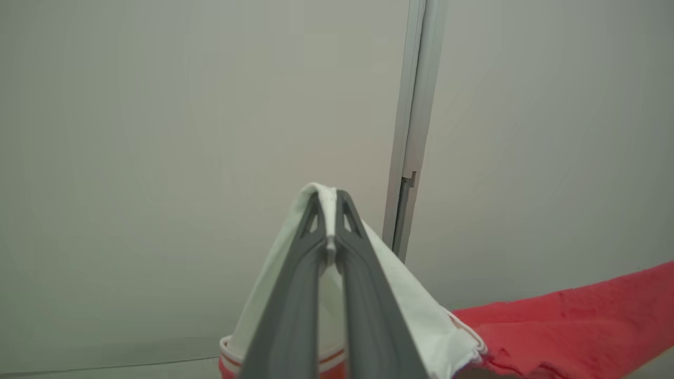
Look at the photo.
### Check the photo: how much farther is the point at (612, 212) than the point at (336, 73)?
By about 0.218 meters.

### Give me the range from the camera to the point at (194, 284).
It's 0.505 meters away.

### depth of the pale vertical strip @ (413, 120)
Depth: 0.490 meters.

